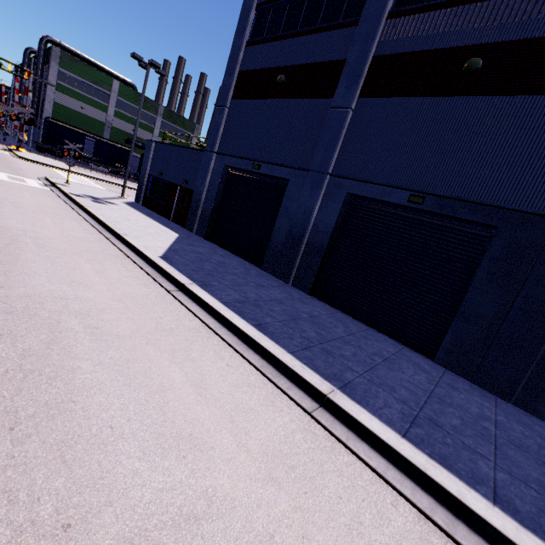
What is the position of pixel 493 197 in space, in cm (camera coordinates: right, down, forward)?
(636, -214, 784)

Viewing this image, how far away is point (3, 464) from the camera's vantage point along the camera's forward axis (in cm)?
258

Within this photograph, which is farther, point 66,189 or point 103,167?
point 103,167

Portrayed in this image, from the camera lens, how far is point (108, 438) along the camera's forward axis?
313cm

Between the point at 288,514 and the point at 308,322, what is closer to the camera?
the point at 288,514

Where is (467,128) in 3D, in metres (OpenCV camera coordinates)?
(5.95, -4.39, 8.30)

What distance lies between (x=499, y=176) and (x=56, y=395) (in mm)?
11040

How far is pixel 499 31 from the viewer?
792cm

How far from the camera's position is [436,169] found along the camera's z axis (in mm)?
8781

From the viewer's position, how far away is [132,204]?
20.1 metres

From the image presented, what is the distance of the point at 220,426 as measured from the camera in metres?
3.82

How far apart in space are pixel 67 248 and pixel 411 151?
456 inches

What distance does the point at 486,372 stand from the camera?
299 inches

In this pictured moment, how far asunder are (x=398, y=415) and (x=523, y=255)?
594 centimetres

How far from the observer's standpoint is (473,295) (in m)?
8.02

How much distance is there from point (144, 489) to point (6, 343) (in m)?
3.10

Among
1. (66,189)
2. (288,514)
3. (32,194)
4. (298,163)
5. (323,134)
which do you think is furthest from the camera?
(66,189)

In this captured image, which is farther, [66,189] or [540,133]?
[66,189]

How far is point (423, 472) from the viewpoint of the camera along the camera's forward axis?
3.87 metres

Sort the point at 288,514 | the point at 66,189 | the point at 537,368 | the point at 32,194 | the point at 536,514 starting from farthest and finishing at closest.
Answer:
1. the point at 66,189
2. the point at 32,194
3. the point at 537,368
4. the point at 536,514
5. the point at 288,514

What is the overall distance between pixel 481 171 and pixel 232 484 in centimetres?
986

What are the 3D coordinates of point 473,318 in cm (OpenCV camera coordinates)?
(591, 136, 800)

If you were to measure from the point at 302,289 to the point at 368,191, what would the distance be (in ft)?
15.4
